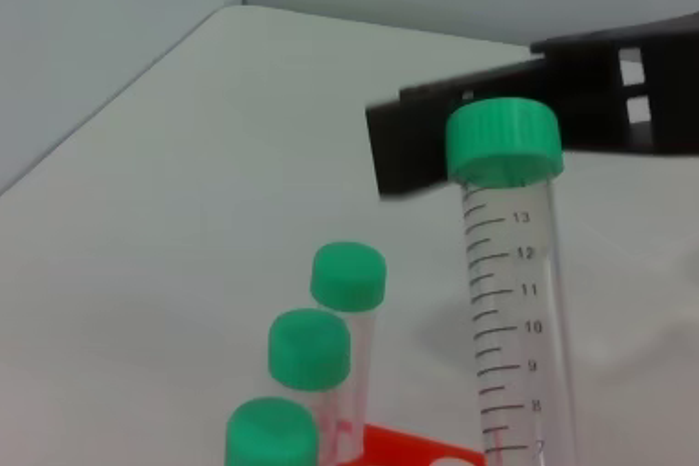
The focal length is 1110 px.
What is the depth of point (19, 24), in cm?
52.7
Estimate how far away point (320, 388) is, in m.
0.27
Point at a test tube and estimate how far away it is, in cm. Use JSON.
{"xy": [272, 435], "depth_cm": 24.0}
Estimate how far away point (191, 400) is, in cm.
41.7
